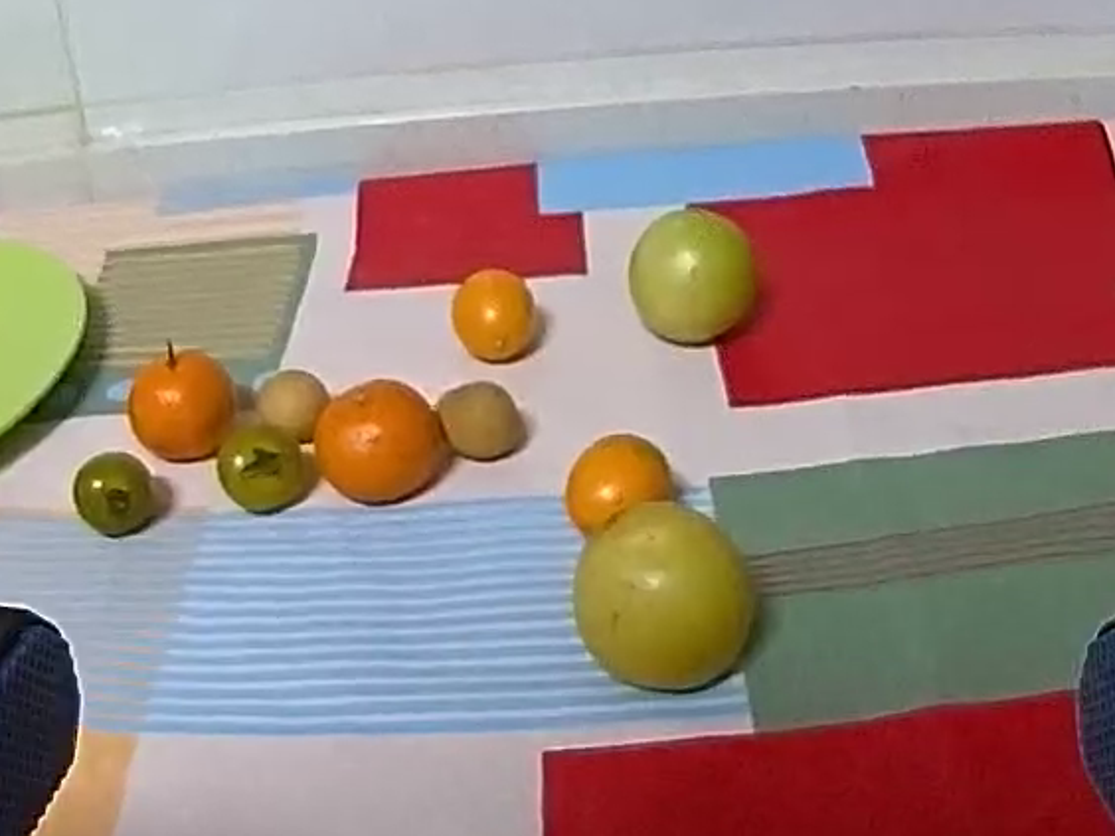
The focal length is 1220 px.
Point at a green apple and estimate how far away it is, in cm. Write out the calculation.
Location: (686, 269)
Endpoints: (691, 208), (691, 344)
Span in the image = 344 - 208 = 136 px
Real span ≈ 5.1 cm
Distance from the camera = focal length · real span / span in the image = 1220 · 5.1 / 136 = 45.8 cm
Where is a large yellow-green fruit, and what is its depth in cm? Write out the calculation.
Location: (665, 607)
Endpoints: (663, 501), (663, 690)
Span in the image = 690 - 501 = 189 px
Real span ≈ 5.0 cm
Distance from the camera = focal length · real span / span in the image = 1220 · 5.0 / 189 = 32.3 cm
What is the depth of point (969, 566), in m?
0.347
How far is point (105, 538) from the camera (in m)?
0.382
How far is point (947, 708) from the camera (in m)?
0.301
